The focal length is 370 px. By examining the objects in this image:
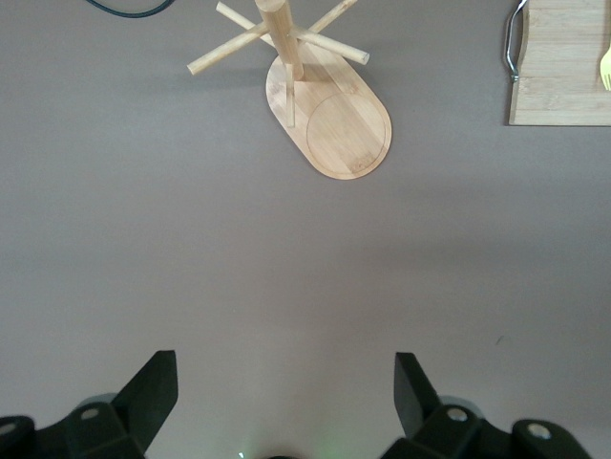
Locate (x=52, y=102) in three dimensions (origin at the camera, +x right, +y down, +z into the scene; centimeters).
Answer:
(-39.9, -20.4, 57.2)

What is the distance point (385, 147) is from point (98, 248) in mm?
500

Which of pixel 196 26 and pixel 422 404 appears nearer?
pixel 422 404

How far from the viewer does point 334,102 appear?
553 mm

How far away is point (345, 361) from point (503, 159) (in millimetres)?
427

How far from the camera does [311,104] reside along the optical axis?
55.4cm

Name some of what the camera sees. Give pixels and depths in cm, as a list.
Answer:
- rack [334, 124]: 56.0 cm

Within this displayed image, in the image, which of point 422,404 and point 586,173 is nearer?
point 422,404

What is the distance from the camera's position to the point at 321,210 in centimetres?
59.9

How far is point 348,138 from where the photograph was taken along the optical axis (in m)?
0.564

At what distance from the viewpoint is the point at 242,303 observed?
63.6 centimetres

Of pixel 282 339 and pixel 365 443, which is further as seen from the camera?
pixel 365 443

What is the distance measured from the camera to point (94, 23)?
1.793 feet

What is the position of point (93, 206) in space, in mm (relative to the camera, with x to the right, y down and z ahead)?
(-355, -46, 606)

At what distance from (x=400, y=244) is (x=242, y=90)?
34.8 cm

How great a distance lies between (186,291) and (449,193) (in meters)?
0.465

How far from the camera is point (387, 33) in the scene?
0.540 m

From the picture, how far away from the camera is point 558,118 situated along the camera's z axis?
0.544m
